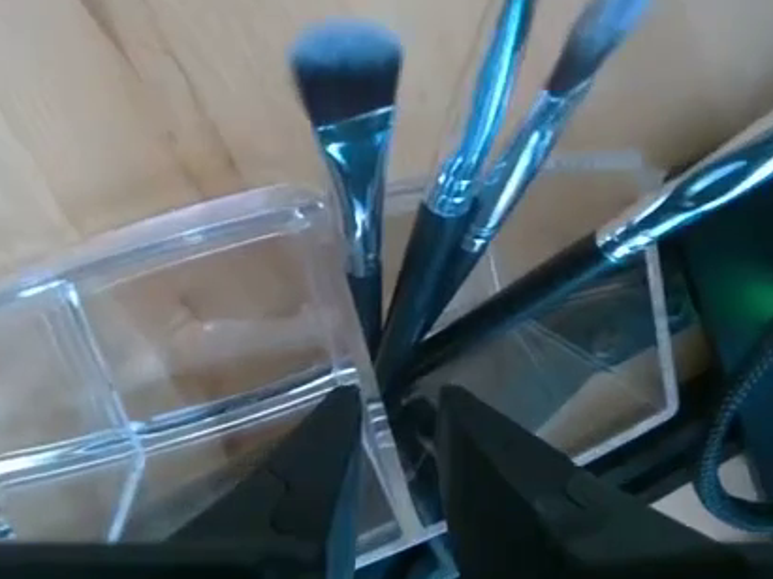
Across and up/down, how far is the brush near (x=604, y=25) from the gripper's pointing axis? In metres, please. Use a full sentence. The in-plane displacement from the gripper axis to the brush near (x=604, y=25) amounts to 0.068 metres to the right and 0.072 metres up.
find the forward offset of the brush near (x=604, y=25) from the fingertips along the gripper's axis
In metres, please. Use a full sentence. The axial distance from the jaws to the brush near (x=604, y=25) is 0.114 metres.
